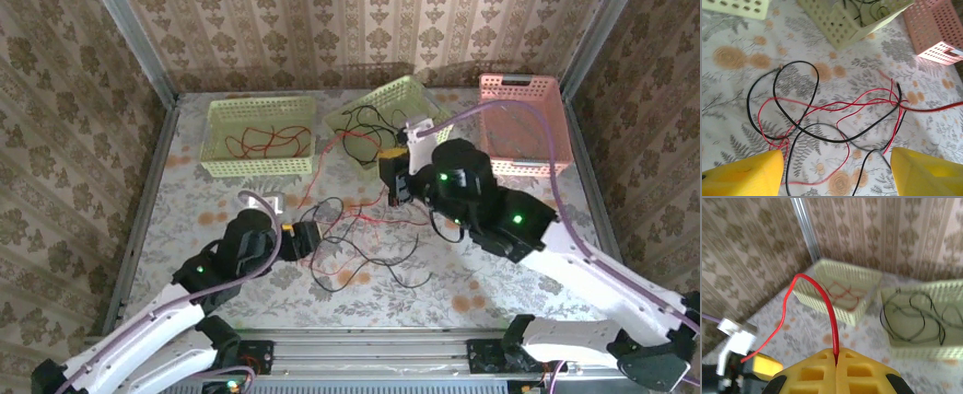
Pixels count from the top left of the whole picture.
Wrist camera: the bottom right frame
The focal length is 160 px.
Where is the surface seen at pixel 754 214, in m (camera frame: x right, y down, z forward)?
(-0.313, -0.319, 0.622)

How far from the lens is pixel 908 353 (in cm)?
38.7

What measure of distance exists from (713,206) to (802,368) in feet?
2.22

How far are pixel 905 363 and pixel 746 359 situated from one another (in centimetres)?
37.8

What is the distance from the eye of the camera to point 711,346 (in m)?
0.65

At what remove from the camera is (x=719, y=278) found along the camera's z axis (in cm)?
59.6

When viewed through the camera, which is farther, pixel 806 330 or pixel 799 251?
pixel 799 251

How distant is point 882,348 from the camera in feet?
1.50

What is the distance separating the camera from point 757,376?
9.34 inches

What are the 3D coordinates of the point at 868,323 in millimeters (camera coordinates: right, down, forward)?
(114, 91, 528)

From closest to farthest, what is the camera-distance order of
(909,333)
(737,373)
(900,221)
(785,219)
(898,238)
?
(737,373), (909,333), (900,221), (898,238), (785,219)

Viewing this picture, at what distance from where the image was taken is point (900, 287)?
0.50 m

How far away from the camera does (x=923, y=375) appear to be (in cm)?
38.9

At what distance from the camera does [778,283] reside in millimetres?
811

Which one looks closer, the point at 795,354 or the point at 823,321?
the point at 795,354

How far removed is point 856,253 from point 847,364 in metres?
0.73

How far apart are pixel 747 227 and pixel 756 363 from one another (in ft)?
1.78
